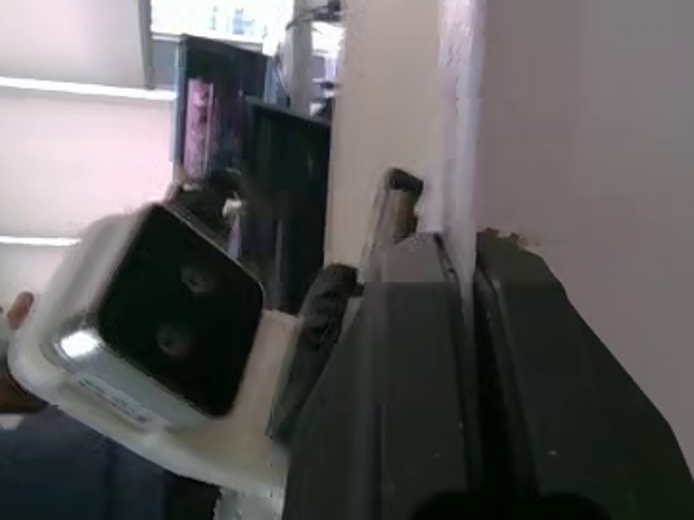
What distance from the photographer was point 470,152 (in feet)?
0.290

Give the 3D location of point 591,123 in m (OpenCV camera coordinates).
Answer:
(0.040, -0.022, 0.121)

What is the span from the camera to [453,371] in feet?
0.228

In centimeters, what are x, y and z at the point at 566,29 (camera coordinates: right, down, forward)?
(3.7, -3.9, 12.3)

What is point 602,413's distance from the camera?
2.60 inches

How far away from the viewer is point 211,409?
0.576 ft

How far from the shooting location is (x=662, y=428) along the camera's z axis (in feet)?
0.215

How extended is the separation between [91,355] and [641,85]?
120mm

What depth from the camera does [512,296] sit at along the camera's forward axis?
0.076m

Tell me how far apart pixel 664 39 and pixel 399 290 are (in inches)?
3.24

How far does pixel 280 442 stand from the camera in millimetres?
182

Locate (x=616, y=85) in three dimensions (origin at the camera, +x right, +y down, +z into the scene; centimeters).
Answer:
(4.5, -2.9, 12.3)

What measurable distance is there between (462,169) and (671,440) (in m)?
0.038

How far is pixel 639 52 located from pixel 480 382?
7.9 cm

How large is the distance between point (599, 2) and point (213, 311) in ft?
0.358

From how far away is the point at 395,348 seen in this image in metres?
0.070

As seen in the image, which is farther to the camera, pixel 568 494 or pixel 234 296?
pixel 234 296

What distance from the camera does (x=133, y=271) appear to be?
16.6 cm
